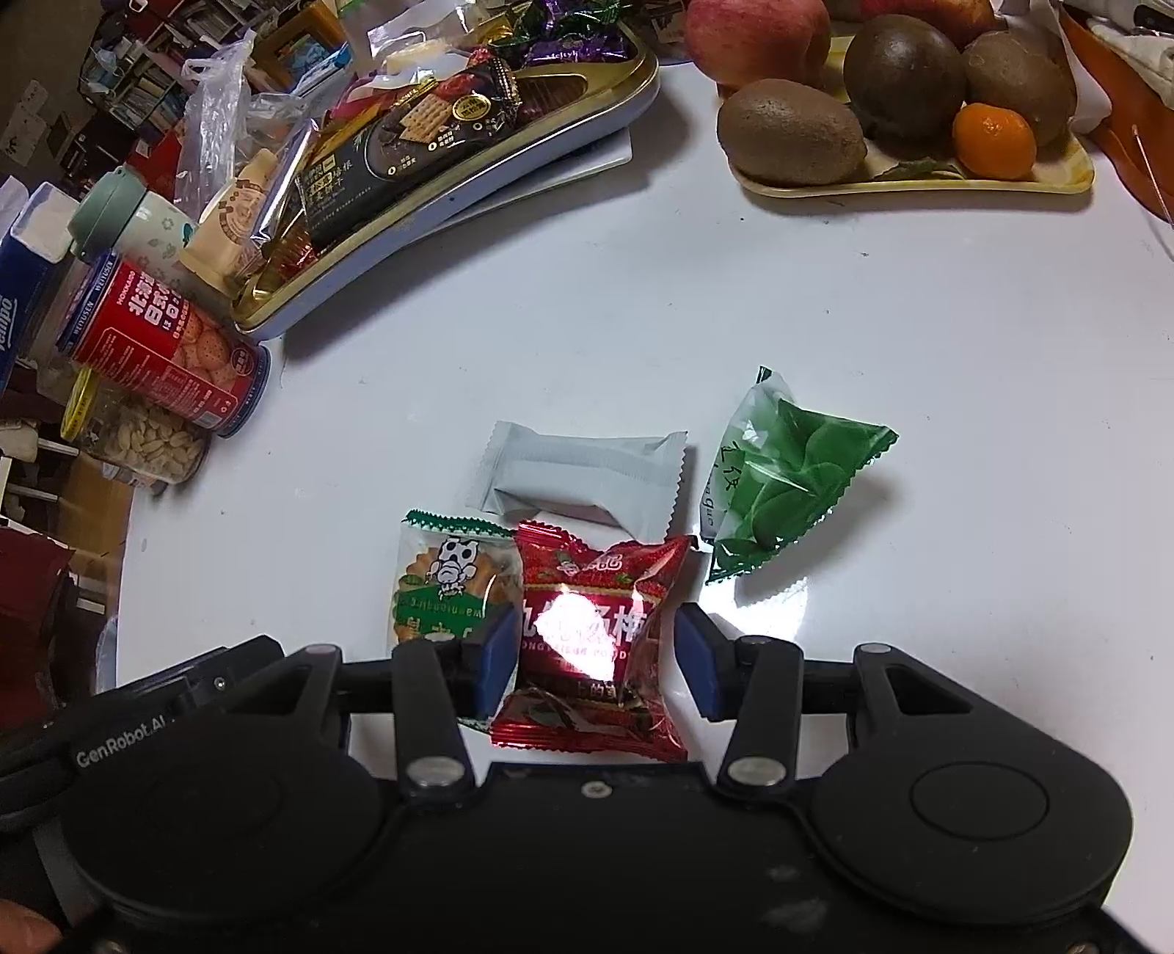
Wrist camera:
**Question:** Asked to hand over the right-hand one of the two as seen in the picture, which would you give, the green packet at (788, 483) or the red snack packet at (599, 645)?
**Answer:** the green packet

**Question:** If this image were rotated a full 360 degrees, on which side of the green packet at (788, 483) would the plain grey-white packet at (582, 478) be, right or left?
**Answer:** left

